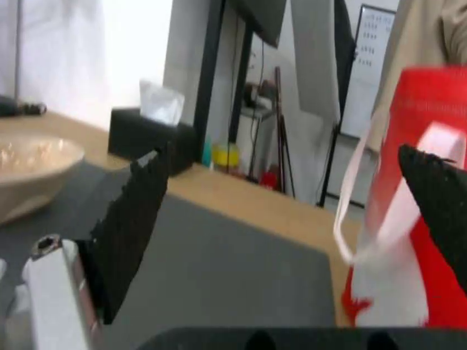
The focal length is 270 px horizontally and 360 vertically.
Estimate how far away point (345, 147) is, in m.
2.895
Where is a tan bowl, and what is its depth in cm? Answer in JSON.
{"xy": [40, 172], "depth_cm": 41.8}
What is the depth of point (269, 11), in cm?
128.7
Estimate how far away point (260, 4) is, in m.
1.132
